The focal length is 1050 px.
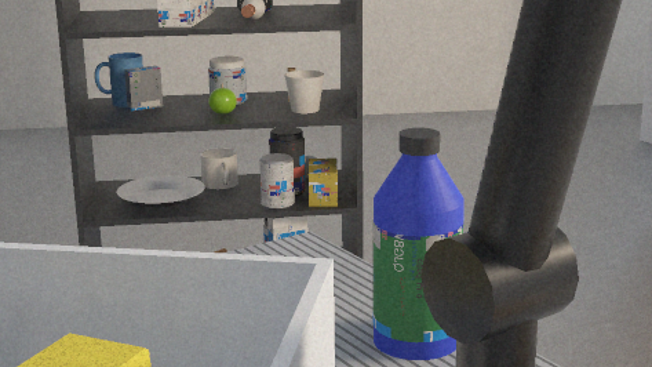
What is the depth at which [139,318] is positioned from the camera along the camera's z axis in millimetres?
689

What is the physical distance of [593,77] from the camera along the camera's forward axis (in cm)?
46.4

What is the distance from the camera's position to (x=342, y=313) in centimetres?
86.3

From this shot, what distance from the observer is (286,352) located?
543 mm

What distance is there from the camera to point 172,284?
677 millimetres

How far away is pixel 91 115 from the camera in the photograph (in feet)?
7.62

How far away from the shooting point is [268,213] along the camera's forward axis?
230.8 centimetres

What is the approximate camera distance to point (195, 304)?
0.68 m
